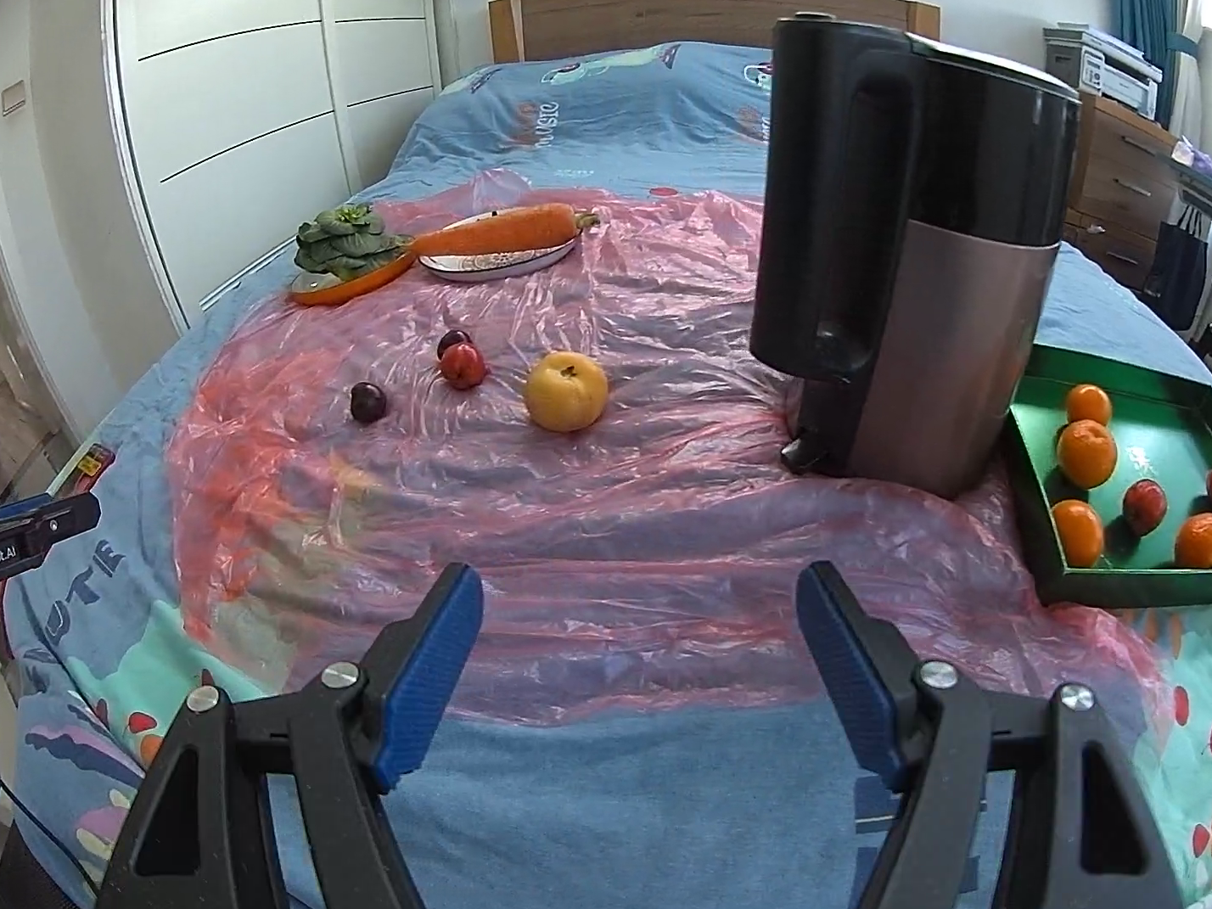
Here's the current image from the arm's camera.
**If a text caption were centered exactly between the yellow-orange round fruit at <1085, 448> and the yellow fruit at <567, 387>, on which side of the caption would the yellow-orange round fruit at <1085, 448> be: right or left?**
right

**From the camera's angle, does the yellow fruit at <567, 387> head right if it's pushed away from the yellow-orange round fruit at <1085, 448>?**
no

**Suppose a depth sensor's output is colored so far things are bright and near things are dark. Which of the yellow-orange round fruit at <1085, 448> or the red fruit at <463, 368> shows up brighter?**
the red fruit

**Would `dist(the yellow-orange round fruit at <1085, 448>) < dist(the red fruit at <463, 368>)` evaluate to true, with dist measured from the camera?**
yes

